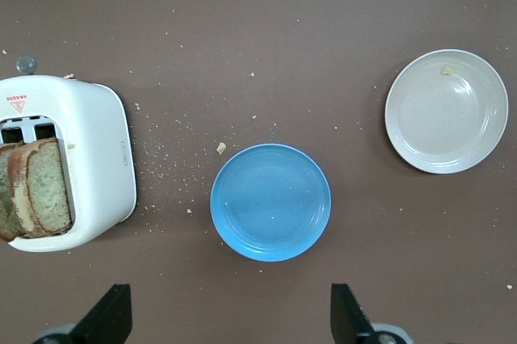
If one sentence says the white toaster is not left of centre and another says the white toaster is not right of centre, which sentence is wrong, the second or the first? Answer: The first.
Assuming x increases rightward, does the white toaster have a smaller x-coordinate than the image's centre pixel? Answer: Yes.
